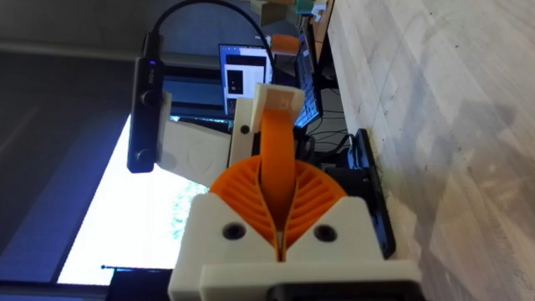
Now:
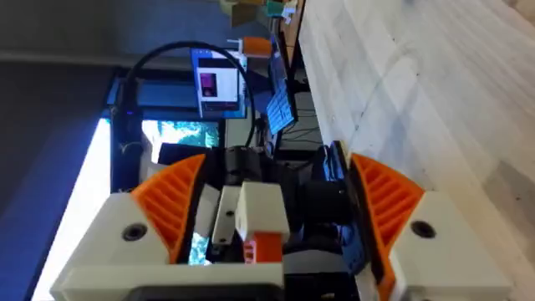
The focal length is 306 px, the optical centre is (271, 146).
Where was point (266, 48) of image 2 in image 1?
[294, 45]
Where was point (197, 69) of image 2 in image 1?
[225, 66]
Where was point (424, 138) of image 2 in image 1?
[461, 113]
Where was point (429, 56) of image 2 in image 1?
[471, 24]
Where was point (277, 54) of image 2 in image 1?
[306, 52]
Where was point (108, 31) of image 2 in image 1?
[142, 28]
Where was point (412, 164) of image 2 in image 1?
[446, 143]
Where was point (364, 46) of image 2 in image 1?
[397, 26]
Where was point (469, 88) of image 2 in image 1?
[518, 51]
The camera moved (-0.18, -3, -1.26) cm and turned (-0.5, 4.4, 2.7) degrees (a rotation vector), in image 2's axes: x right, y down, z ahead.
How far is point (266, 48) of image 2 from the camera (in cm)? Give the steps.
In image 1: (294, 45)
Lens distortion: small
With the camera's turn undone = (294, 45) rotated by (0.5, -4.4, -2.7) degrees = (266, 42)
Parallax in y = 42 − 48 = -6 px, too small to triangulate
Depth ≈ 183.8 cm
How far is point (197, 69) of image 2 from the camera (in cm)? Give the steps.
In image 1: (225, 66)
Lens distortion: small
With the camera's turn undone = (225, 66) rotated by (0.5, -4.4, -2.7) degrees = (197, 65)
Parallax in y = 65 − 69 = -4 px, too small to triangulate
Depth ≈ 232.9 cm
